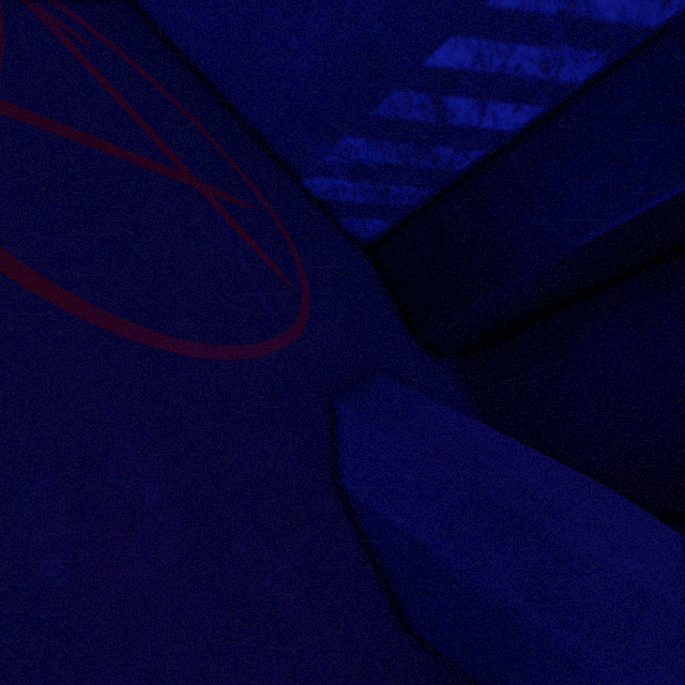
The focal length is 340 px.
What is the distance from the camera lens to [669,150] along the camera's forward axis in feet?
7.09

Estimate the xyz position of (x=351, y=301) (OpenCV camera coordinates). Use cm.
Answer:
(6, -29, 243)

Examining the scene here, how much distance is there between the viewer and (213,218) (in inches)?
65.0

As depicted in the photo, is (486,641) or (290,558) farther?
(486,641)

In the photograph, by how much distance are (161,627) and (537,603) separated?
1.19m

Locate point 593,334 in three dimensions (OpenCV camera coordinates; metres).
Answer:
(2.06, -0.07, 2.81)

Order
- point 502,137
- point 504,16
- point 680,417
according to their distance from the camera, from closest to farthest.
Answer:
point 504,16 < point 502,137 < point 680,417

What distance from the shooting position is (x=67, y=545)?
742mm

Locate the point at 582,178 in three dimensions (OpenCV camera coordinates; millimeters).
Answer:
(1674, -1145, 2387)

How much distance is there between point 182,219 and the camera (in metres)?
1.48

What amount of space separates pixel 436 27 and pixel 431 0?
12 cm

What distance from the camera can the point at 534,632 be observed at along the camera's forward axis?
1.16 meters

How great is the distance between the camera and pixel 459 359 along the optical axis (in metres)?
3.37

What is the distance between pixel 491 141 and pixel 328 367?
206cm

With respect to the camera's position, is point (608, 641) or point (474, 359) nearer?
point (608, 641)

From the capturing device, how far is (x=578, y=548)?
1275mm

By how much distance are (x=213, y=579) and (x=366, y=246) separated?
9.08 ft

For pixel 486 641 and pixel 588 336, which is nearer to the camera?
pixel 486 641

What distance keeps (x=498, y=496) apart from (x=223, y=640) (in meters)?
1.10

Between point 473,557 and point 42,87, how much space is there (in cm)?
233

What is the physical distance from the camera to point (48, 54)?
133cm

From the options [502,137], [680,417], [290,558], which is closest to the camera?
[290,558]

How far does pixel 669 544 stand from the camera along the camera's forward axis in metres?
1.52
